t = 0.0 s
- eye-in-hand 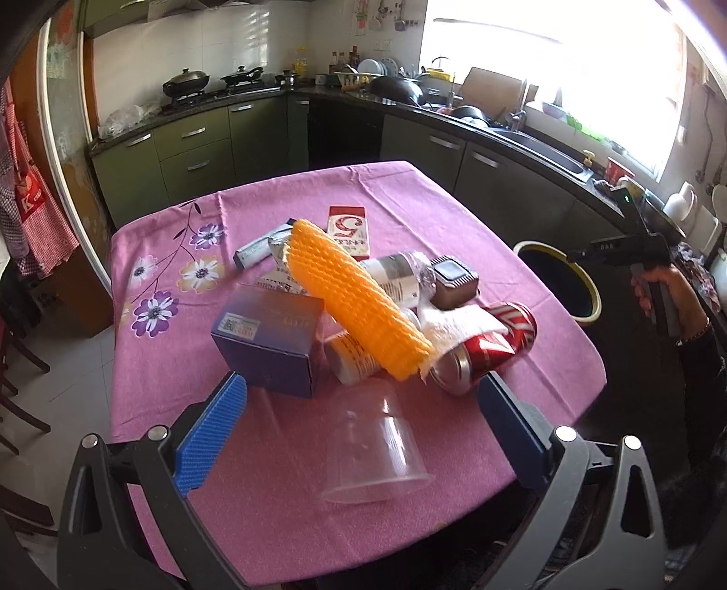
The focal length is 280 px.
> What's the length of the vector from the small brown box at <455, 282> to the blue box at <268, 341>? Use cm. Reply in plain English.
About 21.1 centimeters, straight-line.
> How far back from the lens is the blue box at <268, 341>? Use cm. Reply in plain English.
18.2 centimeters, roughly.
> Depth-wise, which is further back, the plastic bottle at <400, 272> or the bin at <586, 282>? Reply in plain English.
the bin
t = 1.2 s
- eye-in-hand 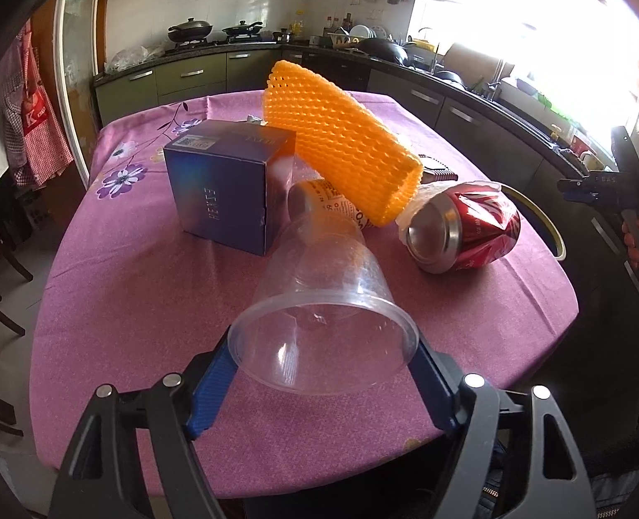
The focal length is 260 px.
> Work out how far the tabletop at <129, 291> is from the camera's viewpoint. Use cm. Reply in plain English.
14.7 centimeters, roughly.
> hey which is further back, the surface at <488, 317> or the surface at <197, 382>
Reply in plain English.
The surface at <488, 317> is farther.
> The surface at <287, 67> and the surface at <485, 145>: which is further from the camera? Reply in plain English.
I'd go with the surface at <485, 145>.
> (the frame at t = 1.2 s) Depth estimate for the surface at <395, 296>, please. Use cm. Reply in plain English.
Around 17.4 centimeters.
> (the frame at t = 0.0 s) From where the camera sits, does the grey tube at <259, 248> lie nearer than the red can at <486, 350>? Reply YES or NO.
NO.
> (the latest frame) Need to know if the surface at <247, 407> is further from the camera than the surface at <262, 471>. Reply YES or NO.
YES.
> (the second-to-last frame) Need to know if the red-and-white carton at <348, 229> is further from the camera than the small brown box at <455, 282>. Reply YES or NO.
YES.
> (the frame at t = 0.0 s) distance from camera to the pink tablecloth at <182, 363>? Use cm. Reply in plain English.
Somewhere near 23.9 centimeters.
